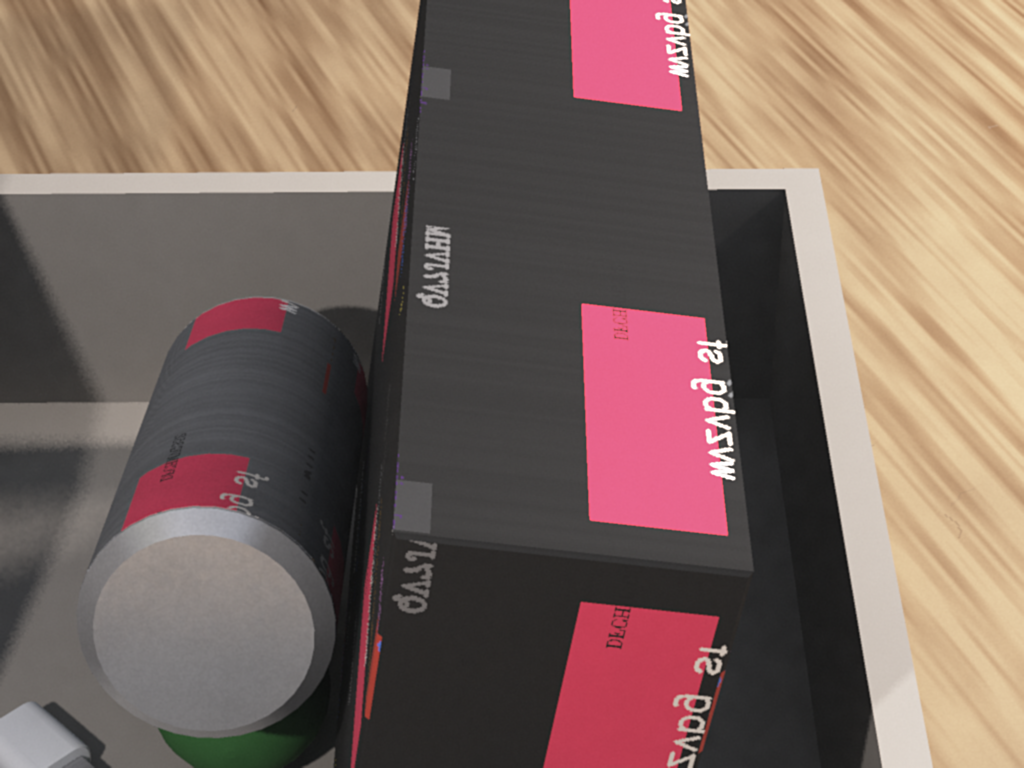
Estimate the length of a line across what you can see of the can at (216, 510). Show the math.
Actual span ~ 5.3 cm
Endpoints: (122, 476), (345, 558)
Apparent span = sqrt((345 - 122)**2 + (558 - 476)**2) = 238 px
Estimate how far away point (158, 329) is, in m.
0.646
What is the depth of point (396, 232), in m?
0.532
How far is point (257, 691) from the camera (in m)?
0.471
